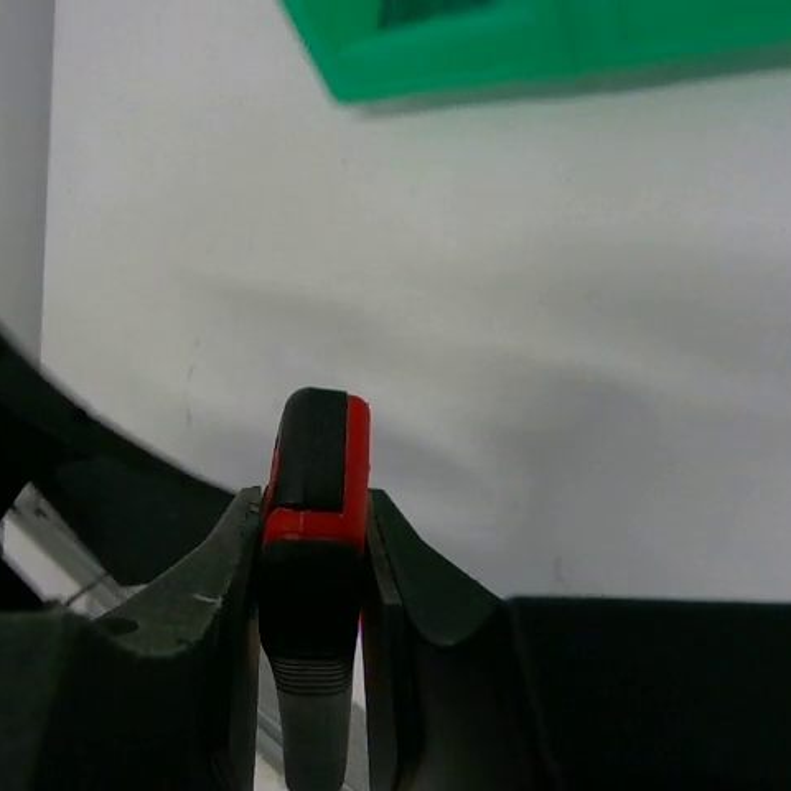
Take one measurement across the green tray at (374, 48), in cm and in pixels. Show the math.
Real size ≈ 17.4 cm
Edge pixels: (308, 51), (760, 51)
Size in pixels = 760 − 308 = 452 px
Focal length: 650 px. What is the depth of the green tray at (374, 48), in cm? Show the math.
Depth = focal length × real size / size in pixels = 650 × 17.4 / 452 = 25.0 cm
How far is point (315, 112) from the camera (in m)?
0.35
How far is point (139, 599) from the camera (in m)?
0.09
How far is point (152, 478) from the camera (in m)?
0.20
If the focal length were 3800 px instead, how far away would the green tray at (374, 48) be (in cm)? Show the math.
Depth = focal length × real size / size in pixels = 3800 × 17.4 / 452 = 146.3 cm
